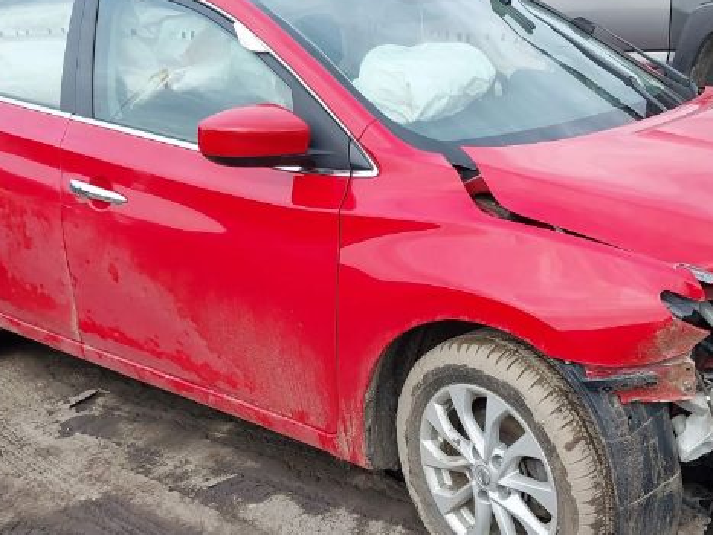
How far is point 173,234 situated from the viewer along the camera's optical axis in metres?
3.43

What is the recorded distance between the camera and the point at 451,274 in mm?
2758

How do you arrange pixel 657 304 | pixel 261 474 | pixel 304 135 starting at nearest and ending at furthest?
pixel 657 304 → pixel 304 135 → pixel 261 474

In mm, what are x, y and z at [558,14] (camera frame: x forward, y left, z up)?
(4122, -783, 978)

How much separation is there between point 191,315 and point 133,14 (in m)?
1.07

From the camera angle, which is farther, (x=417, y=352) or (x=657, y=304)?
(x=417, y=352)

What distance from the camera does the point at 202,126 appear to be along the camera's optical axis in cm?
303

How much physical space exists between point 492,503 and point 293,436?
766 millimetres

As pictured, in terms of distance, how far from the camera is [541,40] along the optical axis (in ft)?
12.4

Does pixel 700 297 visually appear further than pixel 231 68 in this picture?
No

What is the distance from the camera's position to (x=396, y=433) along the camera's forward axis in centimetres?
318

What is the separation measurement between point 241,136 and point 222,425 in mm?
1498

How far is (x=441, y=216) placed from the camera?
9.31ft

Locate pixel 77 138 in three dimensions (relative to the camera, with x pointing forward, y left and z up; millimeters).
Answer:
(3735, 960, 442)

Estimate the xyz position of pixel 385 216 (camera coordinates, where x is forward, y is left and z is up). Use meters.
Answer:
(2.93, -0.08, 0.14)

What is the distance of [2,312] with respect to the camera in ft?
14.3

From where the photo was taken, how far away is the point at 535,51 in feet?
12.0

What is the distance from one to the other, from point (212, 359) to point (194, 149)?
2.24ft

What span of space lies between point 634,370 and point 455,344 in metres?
0.50

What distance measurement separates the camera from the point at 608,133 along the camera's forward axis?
3204 millimetres

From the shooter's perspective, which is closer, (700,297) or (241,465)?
(700,297)

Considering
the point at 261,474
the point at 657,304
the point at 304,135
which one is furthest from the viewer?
the point at 261,474

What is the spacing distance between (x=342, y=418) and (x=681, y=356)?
107cm
